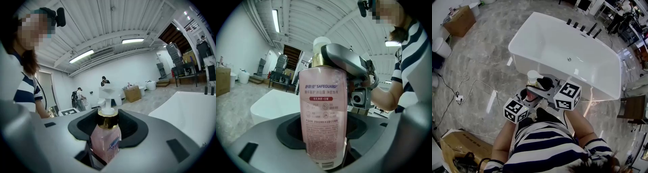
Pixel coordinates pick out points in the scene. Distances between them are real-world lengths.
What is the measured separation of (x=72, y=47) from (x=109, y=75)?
227.6cm

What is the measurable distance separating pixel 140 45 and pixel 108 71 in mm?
2690

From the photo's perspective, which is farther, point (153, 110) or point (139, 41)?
point (139, 41)

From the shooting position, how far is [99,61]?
8.499ft

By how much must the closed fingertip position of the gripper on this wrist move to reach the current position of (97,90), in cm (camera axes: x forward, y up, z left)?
(291.5, -28.0, 64.6)

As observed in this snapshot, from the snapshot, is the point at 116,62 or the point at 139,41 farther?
the point at 116,62

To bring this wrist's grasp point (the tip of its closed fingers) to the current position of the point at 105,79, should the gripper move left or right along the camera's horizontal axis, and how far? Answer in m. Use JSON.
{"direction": "left", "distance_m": 0.130}

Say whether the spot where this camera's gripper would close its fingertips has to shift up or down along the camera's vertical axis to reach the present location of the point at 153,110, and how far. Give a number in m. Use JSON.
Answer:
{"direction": "down", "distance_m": 0.644}

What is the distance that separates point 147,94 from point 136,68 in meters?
1.702

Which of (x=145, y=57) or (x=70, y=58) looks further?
(x=145, y=57)

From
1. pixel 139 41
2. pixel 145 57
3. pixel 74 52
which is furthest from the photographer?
pixel 145 57

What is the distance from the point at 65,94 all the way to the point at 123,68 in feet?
11.542

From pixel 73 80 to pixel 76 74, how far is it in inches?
17.99

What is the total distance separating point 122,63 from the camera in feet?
9.584

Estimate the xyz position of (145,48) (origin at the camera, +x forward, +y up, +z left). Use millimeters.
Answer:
(2376, 2275, -2317)

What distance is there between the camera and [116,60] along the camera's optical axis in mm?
2948

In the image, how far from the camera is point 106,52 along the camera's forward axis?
2.257 m

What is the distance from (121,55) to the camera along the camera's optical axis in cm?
260.7

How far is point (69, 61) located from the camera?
1.756 m

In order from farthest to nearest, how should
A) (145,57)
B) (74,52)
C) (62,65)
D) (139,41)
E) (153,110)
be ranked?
1. (145,57)
2. (62,65)
3. (139,41)
4. (74,52)
5. (153,110)

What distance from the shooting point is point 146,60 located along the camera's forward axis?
2.803 meters

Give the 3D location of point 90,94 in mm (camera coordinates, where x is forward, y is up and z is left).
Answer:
(3048, -616, 1093)

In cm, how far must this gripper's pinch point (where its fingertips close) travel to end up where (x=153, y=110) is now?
168.7

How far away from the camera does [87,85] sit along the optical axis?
3.065m

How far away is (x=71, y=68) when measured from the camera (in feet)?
8.621

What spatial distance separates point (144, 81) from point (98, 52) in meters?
3.173

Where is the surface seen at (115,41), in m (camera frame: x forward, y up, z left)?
(1.903, 1.951, -0.302)
